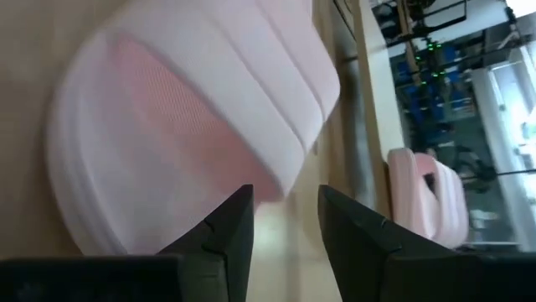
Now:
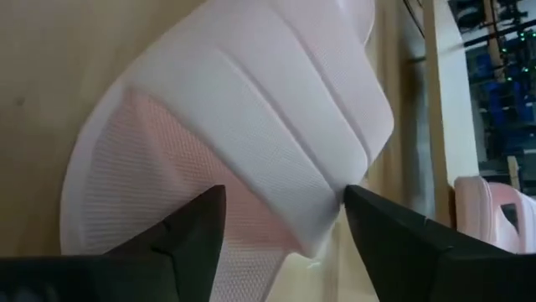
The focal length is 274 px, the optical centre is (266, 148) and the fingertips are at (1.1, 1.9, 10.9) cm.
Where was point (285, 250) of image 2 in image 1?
[257, 203]
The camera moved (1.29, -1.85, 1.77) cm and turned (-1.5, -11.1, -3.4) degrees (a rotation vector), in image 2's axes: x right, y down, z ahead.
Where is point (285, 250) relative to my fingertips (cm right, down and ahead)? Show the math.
Same point in image 1: (257, 203)
Lens distortion: small
With the camera's turn undone = (257, 203) rotated by (1.5, 11.1, 3.4) degrees = (307, 197)
Parallax in y = 197 - 250 = -53 px
Pixels from centre = 197 - 148 = 49 px
Depth = (focal length × move down - pixels from centre × move ahead) / parallax = (274 × (-1.85) - 49 × 1.77) / (-53) = (-506.9 - 86.73) / (-53) = -593.63 / (-53) = 11.2 cm
Right of the camera = (x - centre x) × depth / focal length = (285 - 266) × 11.2 / 274 = 0.8 cm
Down from the camera = (y - centre y) × depth / focal length = (250 - 148) × 11.2 / 274 = 4.2 cm
From the fingertips = (right, down, depth) - fingertips = (0.8, 4.2, 11.2) - (1.1, 1.9, 10.9) = (-0.3, 2.3, 0.3) cm
Between the fingers? no
